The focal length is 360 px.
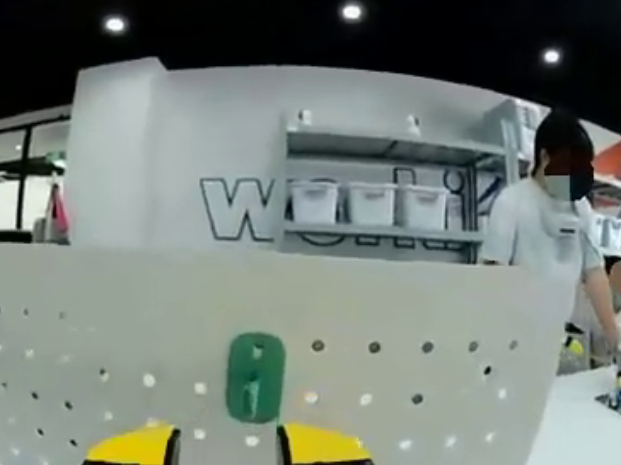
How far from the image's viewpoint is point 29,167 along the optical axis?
2.96 m

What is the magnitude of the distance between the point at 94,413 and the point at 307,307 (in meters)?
0.13

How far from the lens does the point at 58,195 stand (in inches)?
84.23

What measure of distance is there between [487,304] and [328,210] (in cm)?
196.6

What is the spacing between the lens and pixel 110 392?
14.9 centimetres

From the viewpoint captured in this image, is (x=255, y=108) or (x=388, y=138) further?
(x=255, y=108)

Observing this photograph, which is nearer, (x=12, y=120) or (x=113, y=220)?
(x=113, y=220)

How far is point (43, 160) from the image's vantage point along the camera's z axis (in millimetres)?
2968

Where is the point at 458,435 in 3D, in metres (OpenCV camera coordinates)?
(0.084, 0.102, 0.158)

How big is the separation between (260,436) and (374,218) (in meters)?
2.02

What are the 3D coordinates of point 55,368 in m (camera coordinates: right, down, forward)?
(-0.134, 0.074, 0.148)

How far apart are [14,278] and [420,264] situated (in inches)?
8.35

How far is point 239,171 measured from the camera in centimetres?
262.1

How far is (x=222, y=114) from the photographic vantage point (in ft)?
8.69

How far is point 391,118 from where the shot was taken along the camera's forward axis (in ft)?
9.06

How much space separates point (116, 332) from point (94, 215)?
8.465 ft

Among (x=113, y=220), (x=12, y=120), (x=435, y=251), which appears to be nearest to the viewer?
(x=113, y=220)

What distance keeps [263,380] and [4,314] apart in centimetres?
15.4

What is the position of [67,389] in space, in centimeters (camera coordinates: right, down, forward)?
(-12.7, 8.5, 14.8)

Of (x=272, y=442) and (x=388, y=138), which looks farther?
(x=388, y=138)

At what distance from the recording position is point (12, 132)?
2.96 meters

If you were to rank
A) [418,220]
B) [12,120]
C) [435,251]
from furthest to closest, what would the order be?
[12,120], [435,251], [418,220]

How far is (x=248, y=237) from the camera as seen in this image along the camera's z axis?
2593mm
